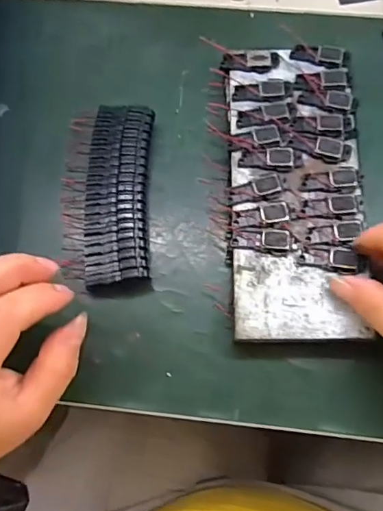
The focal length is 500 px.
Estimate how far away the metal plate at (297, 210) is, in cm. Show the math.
Edges: (285, 49), (304, 341)
True size ≈ 18.1 cm
Size in pixels = √((304 − 285)² + (341 − 49)²) = 293 px
Distance from the camera = focal length × true size / size in pixels = 500 × 18.1 / 293 = 30.9 cm
